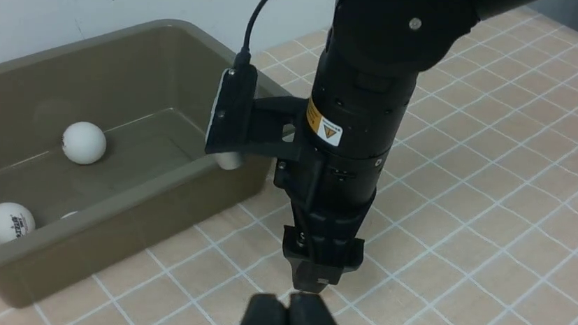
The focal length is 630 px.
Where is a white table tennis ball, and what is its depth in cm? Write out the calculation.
Location: (84, 138)
Endpoints: (62, 143), (105, 143)
Apparent size = 105 − 62 = 43 px
Actual size ≈ 4.0 cm
Distance from the camera = focal length × actual size / apparent size = 630 × 4.0 / 43 = 58.6 cm
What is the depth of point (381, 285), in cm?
52.4
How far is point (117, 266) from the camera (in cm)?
52.5
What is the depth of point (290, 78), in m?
0.778
